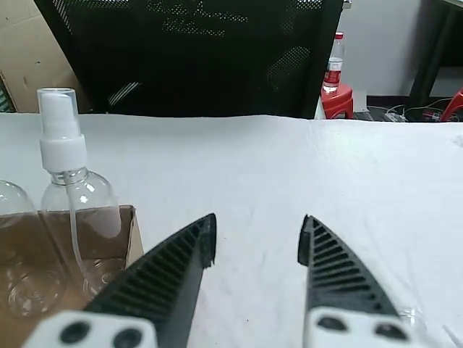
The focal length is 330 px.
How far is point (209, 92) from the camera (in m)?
0.57
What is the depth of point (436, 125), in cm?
43.8
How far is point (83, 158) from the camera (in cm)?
18.6
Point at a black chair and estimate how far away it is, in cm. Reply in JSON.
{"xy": [189, 51], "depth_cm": 51.7}
